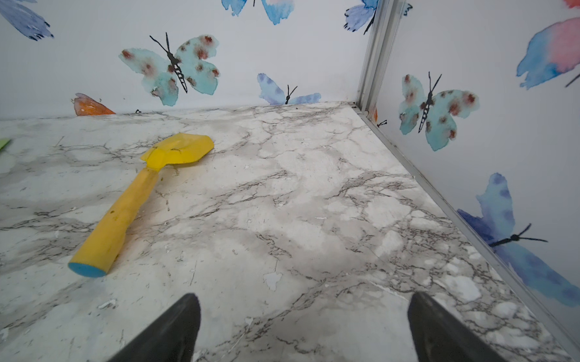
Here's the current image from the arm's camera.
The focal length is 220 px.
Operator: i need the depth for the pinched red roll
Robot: Pinched red roll not visible.
Operator: Where in the image can you see the yellow toy shovel?
Robot: [137, 197]
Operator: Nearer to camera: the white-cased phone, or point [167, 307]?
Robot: White-cased phone not visible.
